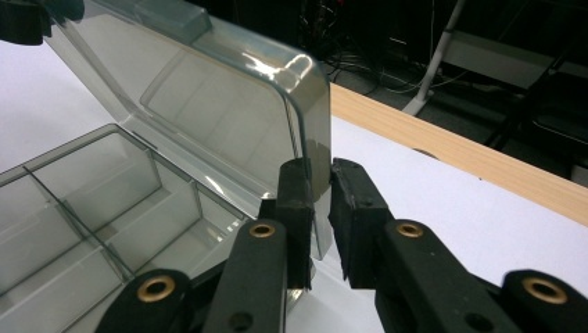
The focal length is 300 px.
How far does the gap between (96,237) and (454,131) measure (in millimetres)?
1588

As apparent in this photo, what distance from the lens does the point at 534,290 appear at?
0.054 m

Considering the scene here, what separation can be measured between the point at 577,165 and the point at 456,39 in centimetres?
78.4

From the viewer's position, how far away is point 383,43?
169.3 centimetres

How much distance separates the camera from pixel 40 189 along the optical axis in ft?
0.664

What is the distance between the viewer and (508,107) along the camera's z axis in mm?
1649

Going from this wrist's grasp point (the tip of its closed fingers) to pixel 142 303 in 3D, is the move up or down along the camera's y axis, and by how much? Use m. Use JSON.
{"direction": "down", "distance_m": 0.017}

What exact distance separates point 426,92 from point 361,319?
156.7 cm

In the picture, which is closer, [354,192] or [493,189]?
[354,192]

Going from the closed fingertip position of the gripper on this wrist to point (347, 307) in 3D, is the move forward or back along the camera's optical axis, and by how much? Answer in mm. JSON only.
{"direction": "forward", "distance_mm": 78}

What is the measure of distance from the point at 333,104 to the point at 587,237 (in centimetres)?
27.8

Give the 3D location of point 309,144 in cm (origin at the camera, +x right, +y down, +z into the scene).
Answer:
(0.5, -0.6, 8.7)

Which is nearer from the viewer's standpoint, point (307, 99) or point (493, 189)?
point (307, 99)

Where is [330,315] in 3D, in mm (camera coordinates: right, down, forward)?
(23, 93, 186)

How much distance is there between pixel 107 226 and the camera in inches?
8.59

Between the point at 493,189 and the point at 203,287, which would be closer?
the point at 203,287

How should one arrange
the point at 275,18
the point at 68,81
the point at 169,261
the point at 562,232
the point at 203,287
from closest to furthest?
the point at 203,287, the point at 169,261, the point at 562,232, the point at 68,81, the point at 275,18

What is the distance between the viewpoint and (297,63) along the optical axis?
7.5 centimetres

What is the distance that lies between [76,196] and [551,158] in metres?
1.792

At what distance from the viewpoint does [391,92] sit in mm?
1651

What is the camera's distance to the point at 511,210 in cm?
25.4

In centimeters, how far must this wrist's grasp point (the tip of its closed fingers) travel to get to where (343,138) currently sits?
20.8

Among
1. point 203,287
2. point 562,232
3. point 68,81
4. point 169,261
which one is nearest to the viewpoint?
point 203,287

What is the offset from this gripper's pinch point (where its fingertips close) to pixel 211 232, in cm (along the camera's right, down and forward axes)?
(-6.9, 4.2, 10.9)

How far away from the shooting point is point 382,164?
11.32 inches

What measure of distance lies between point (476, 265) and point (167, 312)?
0.763ft

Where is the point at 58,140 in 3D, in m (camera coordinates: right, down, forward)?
(-0.219, -0.023, 0.280)
